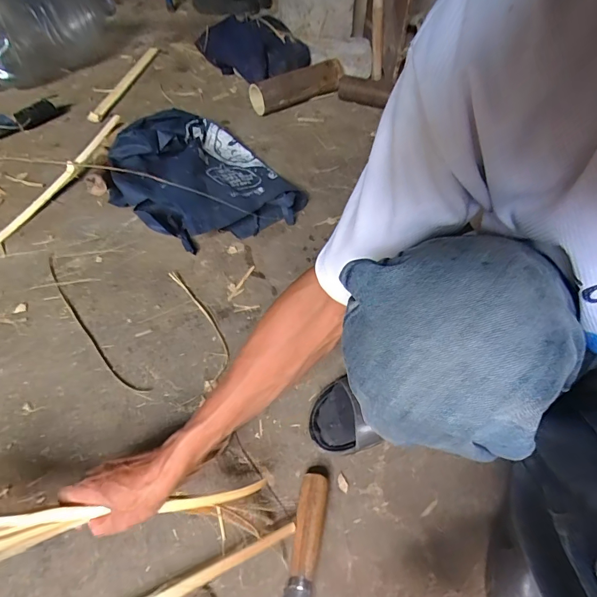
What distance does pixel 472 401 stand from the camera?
177mm

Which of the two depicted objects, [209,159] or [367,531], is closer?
[367,531]

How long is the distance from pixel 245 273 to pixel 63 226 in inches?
15.90

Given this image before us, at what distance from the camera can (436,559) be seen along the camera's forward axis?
0.49 m

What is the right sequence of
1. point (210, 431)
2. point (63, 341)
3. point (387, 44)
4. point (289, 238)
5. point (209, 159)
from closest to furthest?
1. point (210, 431)
2. point (63, 341)
3. point (289, 238)
4. point (209, 159)
5. point (387, 44)

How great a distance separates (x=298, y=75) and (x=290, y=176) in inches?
15.43

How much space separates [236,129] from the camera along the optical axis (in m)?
1.08

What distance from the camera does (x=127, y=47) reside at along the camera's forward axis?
1.35m

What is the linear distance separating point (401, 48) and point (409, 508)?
114.1 cm

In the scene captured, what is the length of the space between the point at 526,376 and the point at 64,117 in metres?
1.32

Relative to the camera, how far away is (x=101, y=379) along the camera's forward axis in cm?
62.0

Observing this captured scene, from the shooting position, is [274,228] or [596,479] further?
[274,228]

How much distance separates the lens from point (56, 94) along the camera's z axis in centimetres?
112.3

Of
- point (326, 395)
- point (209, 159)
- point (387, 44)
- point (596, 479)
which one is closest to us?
point (596, 479)

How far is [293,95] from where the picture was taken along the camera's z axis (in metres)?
1.13

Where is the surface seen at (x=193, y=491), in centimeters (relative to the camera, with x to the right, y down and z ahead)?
(-13.9, 25.4, 52.1)

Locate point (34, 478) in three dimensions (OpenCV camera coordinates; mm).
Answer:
(-353, 241, 530)

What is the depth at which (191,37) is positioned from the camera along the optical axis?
142.8cm

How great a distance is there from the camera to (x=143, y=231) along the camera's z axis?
819 millimetres

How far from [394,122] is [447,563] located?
0.51m

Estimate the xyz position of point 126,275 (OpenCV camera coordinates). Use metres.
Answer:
(-0.326, -0.044, 0.751)

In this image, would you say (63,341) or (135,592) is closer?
(135,592)

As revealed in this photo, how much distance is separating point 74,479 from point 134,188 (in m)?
0.58
